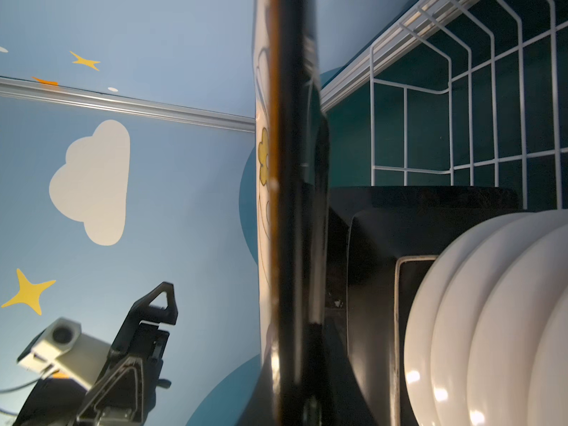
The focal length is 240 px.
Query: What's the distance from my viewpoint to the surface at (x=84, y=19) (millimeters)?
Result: 381
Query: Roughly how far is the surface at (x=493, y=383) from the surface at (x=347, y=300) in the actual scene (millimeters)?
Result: 94
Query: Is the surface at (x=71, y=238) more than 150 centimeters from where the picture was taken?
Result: No
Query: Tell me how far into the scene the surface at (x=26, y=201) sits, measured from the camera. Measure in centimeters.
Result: 60.8
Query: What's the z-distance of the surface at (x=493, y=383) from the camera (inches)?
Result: 5.0
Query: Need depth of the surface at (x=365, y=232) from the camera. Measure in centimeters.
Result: 19.0
